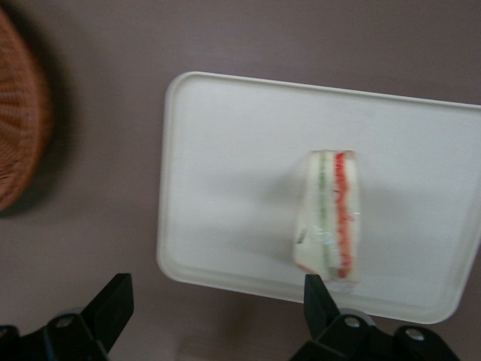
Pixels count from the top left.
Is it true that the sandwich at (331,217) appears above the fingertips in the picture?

Yes

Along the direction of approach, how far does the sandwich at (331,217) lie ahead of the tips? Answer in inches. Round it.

About 6 in

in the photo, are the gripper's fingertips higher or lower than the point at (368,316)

Higher

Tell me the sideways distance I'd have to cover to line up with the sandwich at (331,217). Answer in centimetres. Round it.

Right: 11 cm

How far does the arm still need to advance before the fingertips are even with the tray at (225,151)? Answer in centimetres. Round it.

About 20 cm

